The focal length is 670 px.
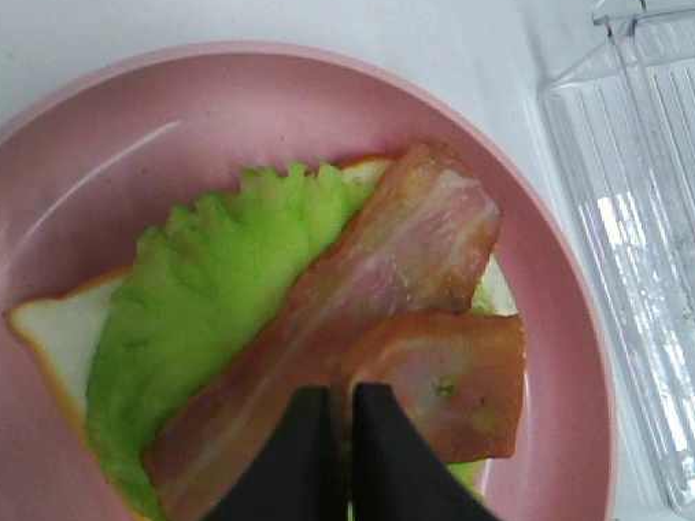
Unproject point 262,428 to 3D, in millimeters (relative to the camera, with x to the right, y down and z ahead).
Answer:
(-21, 42, 170)

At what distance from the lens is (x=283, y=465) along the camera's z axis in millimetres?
89

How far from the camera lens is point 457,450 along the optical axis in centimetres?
18.5

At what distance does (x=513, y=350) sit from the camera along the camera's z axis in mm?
192

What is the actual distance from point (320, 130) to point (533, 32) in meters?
0.115

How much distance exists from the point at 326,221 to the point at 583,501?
12.3cm

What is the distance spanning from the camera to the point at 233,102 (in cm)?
19.6

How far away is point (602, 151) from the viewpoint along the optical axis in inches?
10.96

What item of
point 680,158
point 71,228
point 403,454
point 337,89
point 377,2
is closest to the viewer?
point 403,454

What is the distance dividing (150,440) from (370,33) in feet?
0.510

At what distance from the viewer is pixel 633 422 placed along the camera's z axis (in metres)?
0.265

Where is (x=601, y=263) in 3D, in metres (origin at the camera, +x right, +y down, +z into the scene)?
(0.100, 0.001, 0.270)

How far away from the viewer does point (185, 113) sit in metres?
0.191

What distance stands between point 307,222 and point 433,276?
41 millimetres

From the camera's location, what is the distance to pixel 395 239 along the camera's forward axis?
195 millimetres

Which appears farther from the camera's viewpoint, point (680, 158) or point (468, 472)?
point (680, 158)

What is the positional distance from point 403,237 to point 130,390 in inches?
3.34

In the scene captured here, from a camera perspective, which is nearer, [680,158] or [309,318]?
[309,318]

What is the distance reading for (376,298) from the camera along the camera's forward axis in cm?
19.0

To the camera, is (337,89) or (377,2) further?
(377,2)

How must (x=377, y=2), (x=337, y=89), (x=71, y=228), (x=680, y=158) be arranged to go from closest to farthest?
1. (x=71, y=228)
2. (x=337, y=89)
3. (x=377, y=2)
4. (x=680, y=158)

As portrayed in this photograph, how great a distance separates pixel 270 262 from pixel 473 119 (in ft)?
0.368

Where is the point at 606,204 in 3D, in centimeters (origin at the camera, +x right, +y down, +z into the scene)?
(10.4, -2.2, 27.5)
